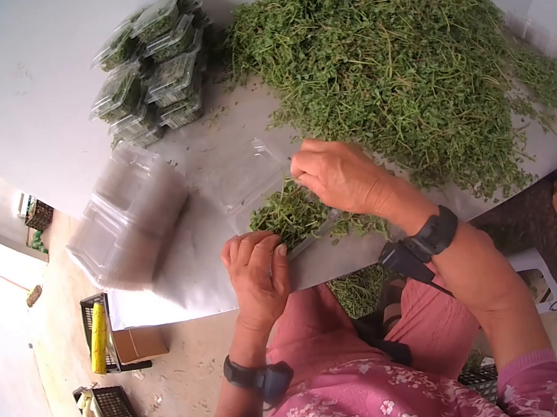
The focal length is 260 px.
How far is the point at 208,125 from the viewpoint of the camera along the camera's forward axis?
54.4 centimetres

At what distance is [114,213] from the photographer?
35.1 cm

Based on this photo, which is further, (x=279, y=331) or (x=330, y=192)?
(x=279, y=331)

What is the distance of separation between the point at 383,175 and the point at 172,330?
54.41 inches

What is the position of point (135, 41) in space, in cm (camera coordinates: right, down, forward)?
(-35.8, -39.1, 44.7)

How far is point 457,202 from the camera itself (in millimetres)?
343

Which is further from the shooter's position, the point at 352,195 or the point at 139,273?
the point at 139,273

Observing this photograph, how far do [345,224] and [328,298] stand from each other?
0.824 ft

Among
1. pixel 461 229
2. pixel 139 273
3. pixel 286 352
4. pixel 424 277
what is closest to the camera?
pixel 461 229

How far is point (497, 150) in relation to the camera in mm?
329

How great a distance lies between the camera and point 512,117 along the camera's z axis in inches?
14.36

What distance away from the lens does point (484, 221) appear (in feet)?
2.27

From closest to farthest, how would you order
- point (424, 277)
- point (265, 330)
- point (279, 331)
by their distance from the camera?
point (424, 277)
point (265, 330)
point (279, 331)

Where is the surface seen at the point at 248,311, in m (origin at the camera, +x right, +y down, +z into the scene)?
(-0.041, 0.133, 0.311)

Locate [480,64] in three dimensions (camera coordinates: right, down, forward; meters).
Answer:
(0.452, -0.333, 0.378)

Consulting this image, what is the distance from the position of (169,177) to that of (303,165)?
0.24 m

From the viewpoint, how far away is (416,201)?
0.24 metres

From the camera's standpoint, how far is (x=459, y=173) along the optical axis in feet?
1.15

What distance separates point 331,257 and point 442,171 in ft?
0.77

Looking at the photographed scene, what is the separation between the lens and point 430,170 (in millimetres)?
366

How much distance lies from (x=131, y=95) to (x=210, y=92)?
20.7cm

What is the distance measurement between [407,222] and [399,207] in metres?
0.02

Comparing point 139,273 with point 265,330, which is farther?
point 139,273
